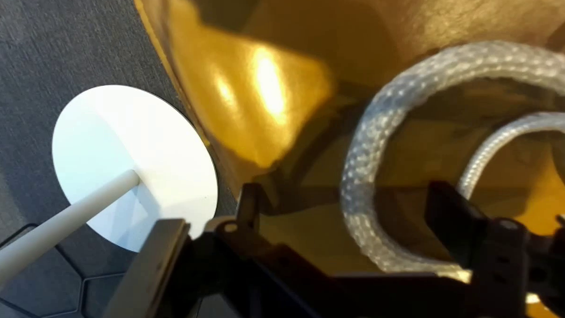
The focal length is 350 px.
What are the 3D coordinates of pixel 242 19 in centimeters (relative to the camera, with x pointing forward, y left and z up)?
(14.7, 1.7, 5.9)

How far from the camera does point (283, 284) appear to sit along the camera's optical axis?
0.09 metres

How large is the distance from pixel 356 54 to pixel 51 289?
5.769 ft

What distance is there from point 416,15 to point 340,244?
0.11 meters

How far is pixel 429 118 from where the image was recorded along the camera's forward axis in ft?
0.49

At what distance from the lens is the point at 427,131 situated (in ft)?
0.49

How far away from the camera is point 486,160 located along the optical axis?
147 millimetres

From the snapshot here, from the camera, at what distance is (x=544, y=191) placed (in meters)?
0.15

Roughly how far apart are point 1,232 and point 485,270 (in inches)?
68.88

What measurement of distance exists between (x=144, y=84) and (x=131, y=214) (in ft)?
1.56

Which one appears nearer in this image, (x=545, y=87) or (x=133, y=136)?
(x=545, y=87)

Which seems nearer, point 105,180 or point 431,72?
point 431,72

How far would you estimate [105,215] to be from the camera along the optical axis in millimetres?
1226

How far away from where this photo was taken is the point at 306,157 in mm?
166

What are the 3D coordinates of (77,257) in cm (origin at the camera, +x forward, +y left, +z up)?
(135.5, 80.4, -38.7)

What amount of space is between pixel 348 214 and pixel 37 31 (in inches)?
47.03

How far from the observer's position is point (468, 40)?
0.448ft

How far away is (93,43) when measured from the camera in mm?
979

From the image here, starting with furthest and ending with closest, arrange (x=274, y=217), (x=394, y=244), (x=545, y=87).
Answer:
(x=274, y=217) → (x=394, y=244) → (x=545, y=87)

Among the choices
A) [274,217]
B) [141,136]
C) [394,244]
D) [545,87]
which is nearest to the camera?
[545,87]

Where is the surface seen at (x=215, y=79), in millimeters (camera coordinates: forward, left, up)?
(156, 30, 36)

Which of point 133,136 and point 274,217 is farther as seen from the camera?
point 133,136

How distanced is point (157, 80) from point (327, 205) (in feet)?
3.04
